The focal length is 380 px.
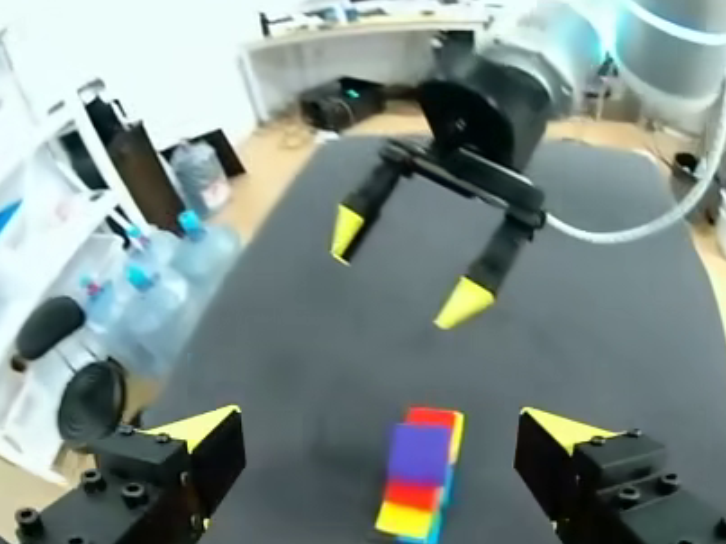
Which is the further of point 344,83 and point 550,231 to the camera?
point 344,83

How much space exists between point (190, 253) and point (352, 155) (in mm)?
807

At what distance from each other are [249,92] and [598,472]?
294.3 cm

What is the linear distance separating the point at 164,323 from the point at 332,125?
1851 millimetres

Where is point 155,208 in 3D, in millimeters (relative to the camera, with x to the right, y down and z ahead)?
(-1020, -314, 1651)

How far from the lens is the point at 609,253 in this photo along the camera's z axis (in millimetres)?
430

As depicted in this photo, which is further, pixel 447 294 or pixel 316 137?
pixel 316 137

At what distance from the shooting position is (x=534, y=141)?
243 mm

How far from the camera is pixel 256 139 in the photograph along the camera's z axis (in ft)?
8.421

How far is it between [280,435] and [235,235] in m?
1.076

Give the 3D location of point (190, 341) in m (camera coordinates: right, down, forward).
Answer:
(-0.227, 0.090, 0.456)

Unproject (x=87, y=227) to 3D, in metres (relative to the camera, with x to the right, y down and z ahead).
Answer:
(-1.045, -0.167, 1.154)

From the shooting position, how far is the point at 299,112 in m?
2.799

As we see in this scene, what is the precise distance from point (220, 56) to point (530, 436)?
108.25 inches

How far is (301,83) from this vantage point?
3.059 metres

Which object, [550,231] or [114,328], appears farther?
[114,328]

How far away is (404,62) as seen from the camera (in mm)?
2721

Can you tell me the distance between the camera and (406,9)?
211.7 cm

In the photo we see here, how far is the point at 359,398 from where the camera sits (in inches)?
14.40

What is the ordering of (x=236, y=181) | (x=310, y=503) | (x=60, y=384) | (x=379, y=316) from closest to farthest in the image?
(x=310, y=503) → (x=379, y=316) → (x=60, y=384) → (x=236, y=181)

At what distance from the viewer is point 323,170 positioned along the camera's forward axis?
0.683m

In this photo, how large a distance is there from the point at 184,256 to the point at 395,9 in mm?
2113

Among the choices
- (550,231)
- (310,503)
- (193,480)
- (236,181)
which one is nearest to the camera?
(193,480)
